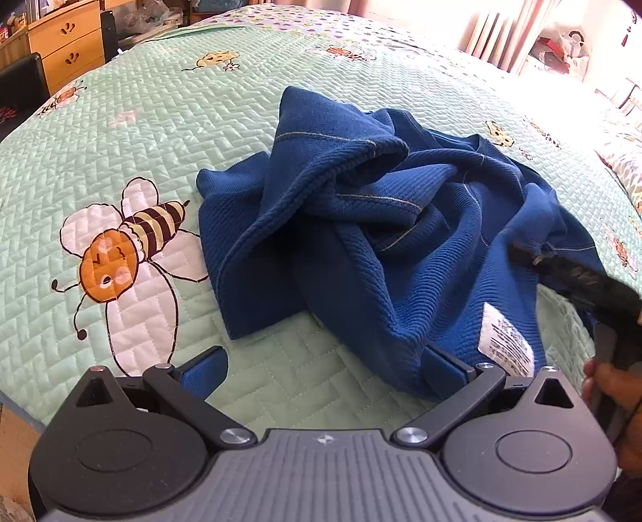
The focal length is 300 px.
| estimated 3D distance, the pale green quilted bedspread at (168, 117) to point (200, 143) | 9.7 centimeters |
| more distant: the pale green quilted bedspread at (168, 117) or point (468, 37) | point (468, 37) |
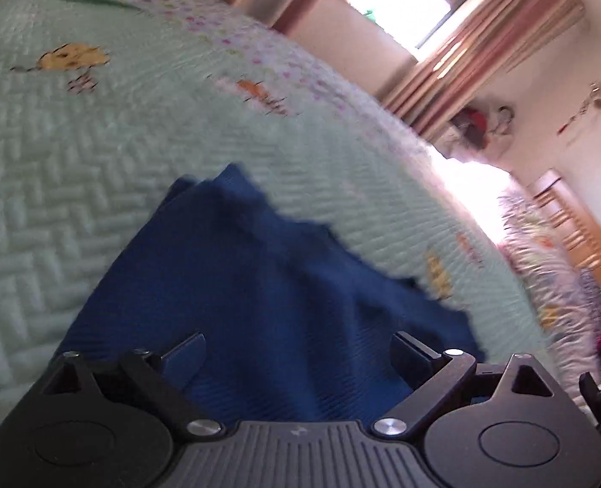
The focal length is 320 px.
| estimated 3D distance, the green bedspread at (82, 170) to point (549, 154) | 248.6 centimeters |
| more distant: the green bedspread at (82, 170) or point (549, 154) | point (549, 154) |
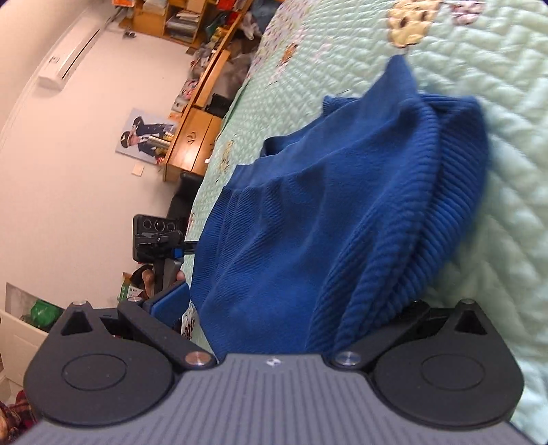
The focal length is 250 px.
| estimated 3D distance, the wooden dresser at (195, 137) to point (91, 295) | 149.6 centimeters |
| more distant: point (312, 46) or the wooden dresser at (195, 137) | the wooden dresser at (195, 137) |
